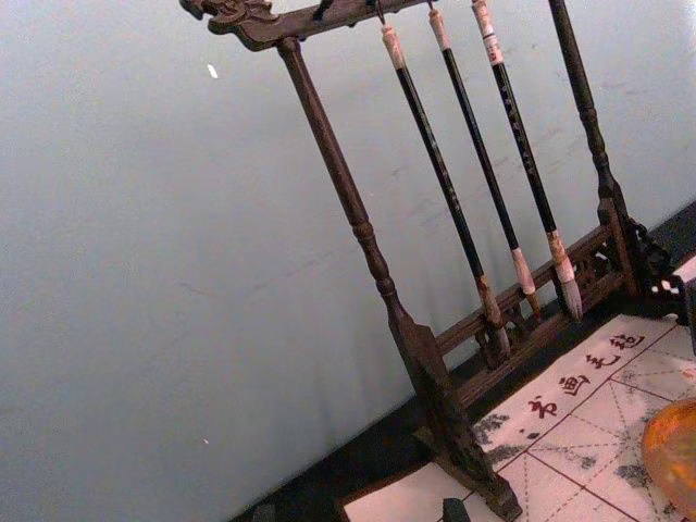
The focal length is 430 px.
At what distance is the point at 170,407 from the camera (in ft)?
1.153

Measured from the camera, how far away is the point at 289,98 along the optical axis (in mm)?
348

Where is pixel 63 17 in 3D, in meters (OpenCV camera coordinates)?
(-0.195, -0.161, 0.289)

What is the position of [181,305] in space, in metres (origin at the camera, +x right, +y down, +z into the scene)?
(-0.136, 0.041, 0.343)

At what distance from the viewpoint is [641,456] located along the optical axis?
0.241 meters

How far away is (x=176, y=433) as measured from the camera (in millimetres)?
356

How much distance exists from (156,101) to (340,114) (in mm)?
145

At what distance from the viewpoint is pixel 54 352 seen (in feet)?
1.040

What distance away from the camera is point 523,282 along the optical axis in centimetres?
29.7

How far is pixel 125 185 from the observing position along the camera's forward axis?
317 millimetres

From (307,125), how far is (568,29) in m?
0.202

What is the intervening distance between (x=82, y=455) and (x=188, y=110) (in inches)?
11.10

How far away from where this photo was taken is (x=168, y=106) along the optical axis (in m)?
0.319

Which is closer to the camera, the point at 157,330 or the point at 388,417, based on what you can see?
the point at 157,330

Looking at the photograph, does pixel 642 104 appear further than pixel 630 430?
Yes

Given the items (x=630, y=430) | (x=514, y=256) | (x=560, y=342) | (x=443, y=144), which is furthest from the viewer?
(x=443, y=144)

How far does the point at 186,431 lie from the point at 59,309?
0.460ft

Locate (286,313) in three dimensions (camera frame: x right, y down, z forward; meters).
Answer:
(-0.055, 0.051, 0.370)

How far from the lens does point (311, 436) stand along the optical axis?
39.2 cm

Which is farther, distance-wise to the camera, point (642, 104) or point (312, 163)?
point (642, 104)

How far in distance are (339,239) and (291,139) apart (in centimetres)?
9.4

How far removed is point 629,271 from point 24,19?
1.552ft

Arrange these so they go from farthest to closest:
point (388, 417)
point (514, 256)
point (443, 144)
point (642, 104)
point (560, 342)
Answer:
point (642, 104), point (443, 144), point (388, 417), point (560, 342), point (514, 256)
